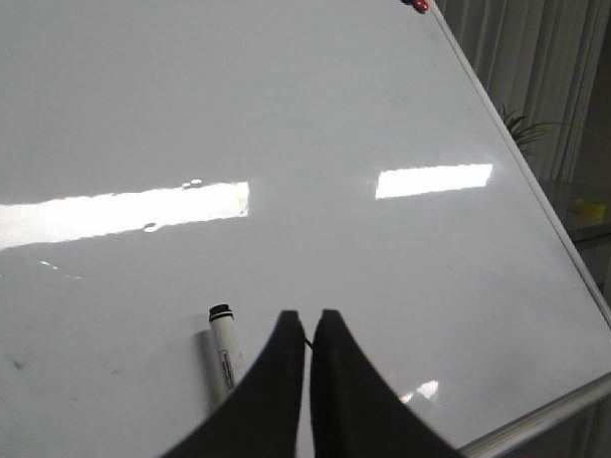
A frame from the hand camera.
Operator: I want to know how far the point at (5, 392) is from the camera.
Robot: About 26.8 centimetres.
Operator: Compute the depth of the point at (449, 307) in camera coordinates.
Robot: Estimated at 46.7 centimetres.
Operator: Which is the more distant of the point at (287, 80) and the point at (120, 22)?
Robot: The point at (287, 80) is deeper.
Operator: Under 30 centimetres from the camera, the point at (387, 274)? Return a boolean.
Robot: False
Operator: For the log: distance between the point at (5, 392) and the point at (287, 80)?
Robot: Estimated: 34.2 centimetres.
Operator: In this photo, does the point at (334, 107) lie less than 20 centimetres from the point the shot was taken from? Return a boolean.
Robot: False
